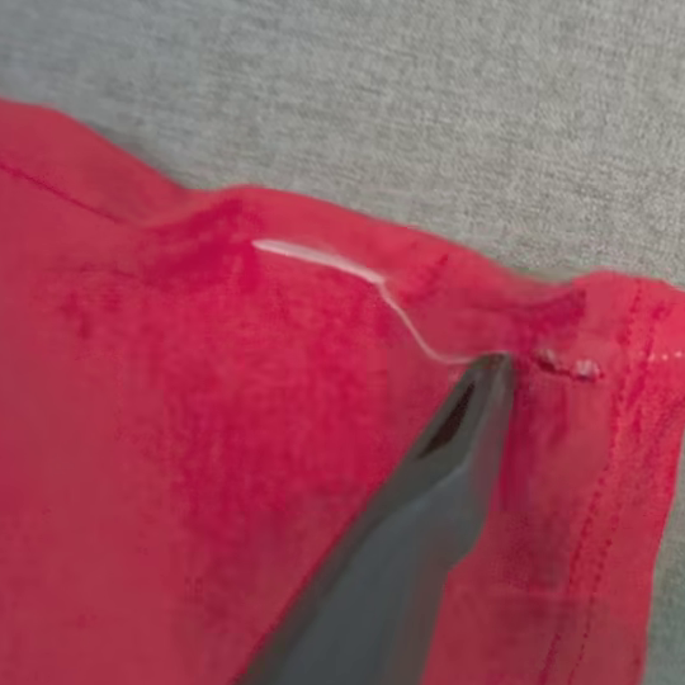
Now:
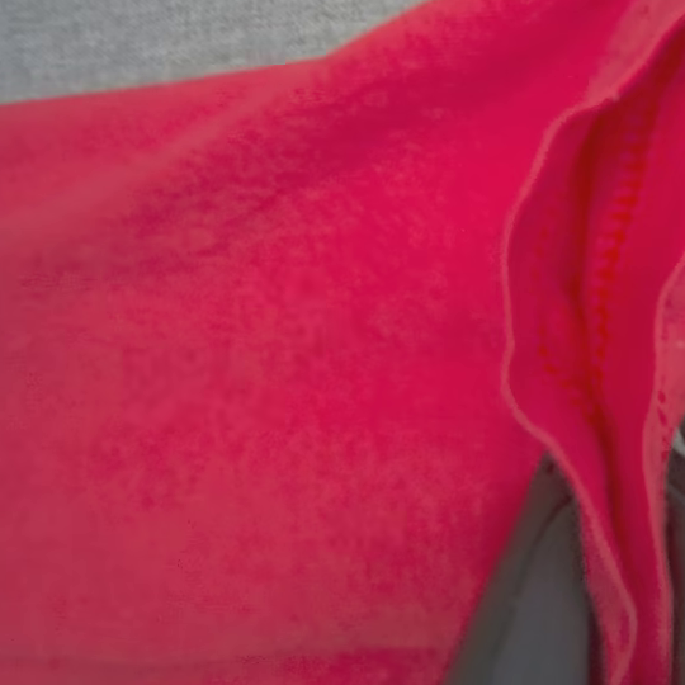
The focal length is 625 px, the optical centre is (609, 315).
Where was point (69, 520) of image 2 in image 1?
out of view
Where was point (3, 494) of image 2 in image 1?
out of view
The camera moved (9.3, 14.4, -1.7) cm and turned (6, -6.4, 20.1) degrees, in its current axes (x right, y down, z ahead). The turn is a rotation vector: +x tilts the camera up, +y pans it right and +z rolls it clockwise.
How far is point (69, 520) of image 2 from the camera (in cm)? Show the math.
Same point in image 1: out of view, so can't triangulate
Estimated depth ≈ 10.3 cm
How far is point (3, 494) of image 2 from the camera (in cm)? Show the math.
Same point in image 1: out of view, so can't triangulate
Estimated depth ≈ 10.4 cm
